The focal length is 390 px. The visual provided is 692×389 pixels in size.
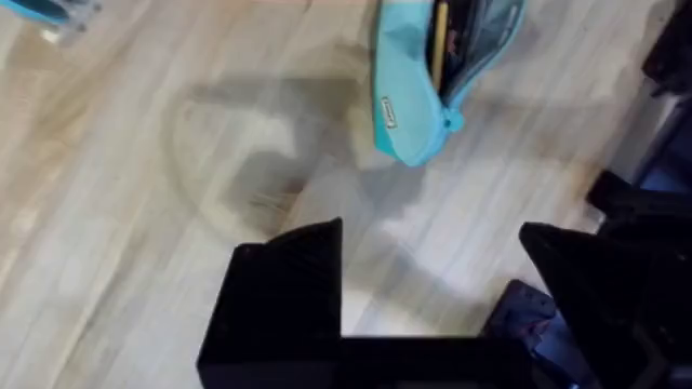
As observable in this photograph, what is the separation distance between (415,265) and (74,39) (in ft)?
1.443

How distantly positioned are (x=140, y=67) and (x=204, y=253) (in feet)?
0.679

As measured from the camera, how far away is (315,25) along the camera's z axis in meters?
0.425

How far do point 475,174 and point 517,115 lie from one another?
86mm

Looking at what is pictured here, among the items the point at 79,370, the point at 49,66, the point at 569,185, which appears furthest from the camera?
the point at 569,185

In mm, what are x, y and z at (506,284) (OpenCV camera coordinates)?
(208, 110, 500)

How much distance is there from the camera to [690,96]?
48.5cm

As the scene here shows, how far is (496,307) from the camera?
50.0 cm

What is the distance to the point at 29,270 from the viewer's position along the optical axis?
0.415m

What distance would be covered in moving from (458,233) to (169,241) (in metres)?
0.336

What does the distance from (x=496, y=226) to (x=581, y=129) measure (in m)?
0.158

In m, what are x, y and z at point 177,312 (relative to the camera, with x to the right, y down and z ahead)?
(-0.186, 0.129, 0.443)

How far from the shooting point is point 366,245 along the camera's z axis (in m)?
0.465

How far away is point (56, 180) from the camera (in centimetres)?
40.8

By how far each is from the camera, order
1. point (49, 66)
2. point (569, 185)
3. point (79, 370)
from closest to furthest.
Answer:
point (49, 66) → point (79, 370) → point (569, 185)

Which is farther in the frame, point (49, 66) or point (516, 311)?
point (516, 311)

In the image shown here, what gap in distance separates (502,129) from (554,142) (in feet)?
0.231

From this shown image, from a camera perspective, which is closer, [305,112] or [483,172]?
[305,112]

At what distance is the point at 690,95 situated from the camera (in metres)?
0.483

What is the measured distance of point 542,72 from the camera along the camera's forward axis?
46.7 centimetres

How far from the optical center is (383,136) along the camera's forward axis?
1.417ft

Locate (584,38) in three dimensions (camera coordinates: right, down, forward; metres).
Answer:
(0.288, -0.191, 0.468)

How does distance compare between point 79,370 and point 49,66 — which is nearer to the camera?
point 49,66
